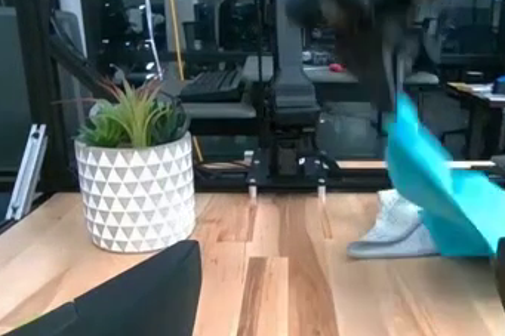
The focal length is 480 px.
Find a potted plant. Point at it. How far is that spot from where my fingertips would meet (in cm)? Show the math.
Where the fingertips would meet: at (353, 260), depth ~ 10.9 cm
Potted plant: at (132, 144), depth ~ 51.7 cm
Ahead = object depth - fingertip depth = 51.7 - 10.9 = 40.8 cm
Right of the fingertips ~ -19.8 cm
Down from the fingertips ~ -5.5 cm
Total distance = sqrt(ahead**2 + right**2 + down**2) = sqrt(40.8**2 + (-19.8)**2 + (-5.5)**2) = 45.7 cm
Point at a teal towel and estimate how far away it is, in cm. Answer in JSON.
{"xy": [474, 215], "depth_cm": 44.9}
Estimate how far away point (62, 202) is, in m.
0.69
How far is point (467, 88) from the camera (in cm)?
256.2
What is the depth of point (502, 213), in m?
0.47
